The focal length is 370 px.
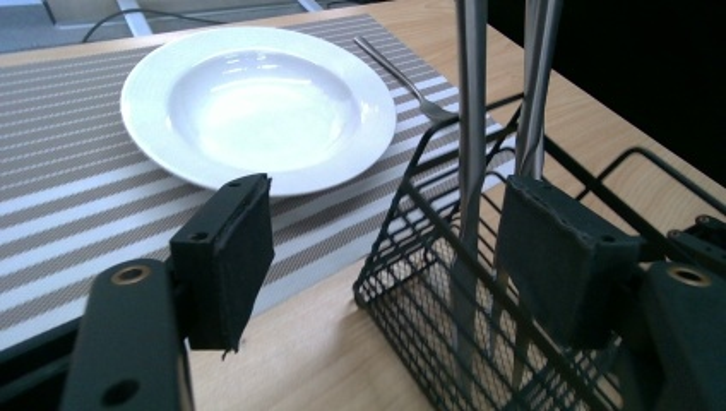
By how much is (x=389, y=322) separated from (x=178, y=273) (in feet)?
0.582

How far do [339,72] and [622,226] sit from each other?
0.293 meters

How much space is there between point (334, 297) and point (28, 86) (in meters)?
0.310

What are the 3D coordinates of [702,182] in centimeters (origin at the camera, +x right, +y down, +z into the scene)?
(36.7, -2.5, 39.9)

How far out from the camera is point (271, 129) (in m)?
0.316

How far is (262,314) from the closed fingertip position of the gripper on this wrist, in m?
0.153

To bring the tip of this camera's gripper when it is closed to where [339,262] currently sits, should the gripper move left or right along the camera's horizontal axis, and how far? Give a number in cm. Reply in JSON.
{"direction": "left", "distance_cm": 2.1}

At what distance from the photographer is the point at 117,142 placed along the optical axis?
11.29 inches

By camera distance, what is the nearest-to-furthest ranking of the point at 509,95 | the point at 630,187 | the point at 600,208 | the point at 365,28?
the point at 600,208
the point at 630,187
the point at 509,95
the point at 365,28

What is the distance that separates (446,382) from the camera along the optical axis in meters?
0.212

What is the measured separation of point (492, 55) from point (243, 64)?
0.324 m

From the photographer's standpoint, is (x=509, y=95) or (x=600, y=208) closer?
(x=600, y=208)

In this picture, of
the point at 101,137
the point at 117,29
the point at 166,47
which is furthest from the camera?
the point at 117,29

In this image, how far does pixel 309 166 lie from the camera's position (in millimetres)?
273

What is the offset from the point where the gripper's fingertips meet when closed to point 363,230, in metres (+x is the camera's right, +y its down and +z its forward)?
(-0.004, 0.023, 0.171)

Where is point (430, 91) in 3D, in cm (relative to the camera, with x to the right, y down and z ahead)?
(7.4, -12.6, 41.0)

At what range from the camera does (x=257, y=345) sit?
0.705 feet

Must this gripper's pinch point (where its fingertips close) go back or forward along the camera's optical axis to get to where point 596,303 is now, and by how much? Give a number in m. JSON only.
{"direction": "back", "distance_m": 0.036}

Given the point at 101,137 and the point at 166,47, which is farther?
the point at 166,47

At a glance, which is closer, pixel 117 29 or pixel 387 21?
pixel 387 21

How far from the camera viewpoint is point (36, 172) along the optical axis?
25.8cm

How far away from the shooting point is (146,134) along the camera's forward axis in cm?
25.2

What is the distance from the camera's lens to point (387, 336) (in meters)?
0.229

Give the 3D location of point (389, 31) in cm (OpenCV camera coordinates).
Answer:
(3.4, -22.6, 48.0)

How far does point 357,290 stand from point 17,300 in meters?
0.191

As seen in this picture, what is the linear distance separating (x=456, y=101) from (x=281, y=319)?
11.75 inches

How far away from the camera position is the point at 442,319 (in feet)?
0.801
